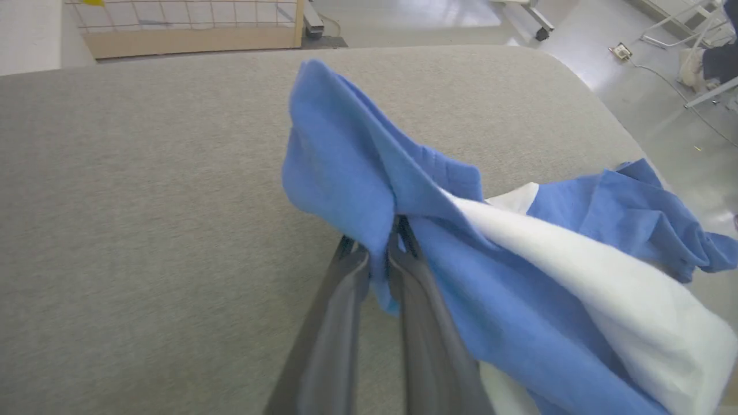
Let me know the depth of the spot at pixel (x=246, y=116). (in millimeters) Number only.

203

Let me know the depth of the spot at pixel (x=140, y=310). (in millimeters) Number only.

130

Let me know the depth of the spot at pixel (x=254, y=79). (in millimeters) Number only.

225

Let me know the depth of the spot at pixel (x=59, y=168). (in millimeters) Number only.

147

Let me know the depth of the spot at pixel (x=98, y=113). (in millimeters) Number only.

171

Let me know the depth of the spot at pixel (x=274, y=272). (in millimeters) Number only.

158

